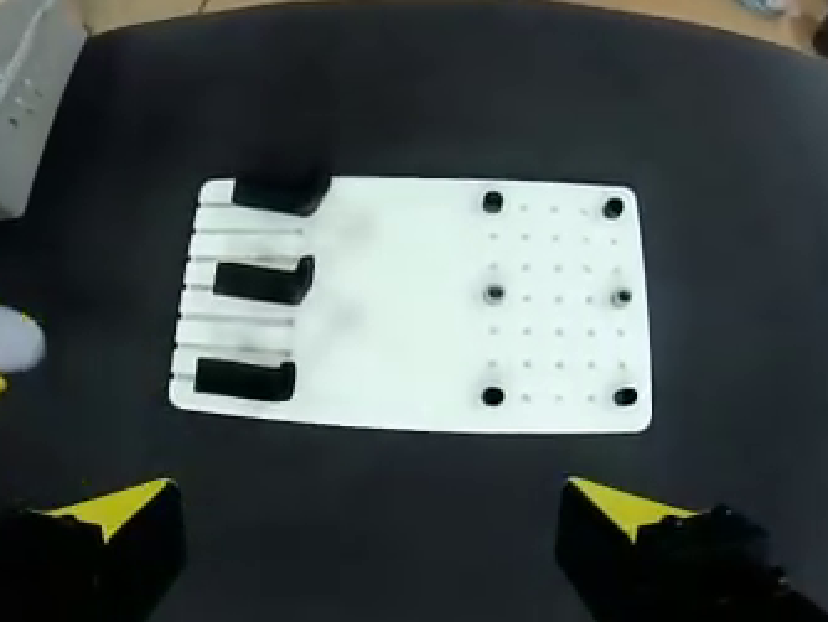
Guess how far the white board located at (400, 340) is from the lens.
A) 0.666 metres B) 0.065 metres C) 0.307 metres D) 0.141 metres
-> C
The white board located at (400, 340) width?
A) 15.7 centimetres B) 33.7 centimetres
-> A
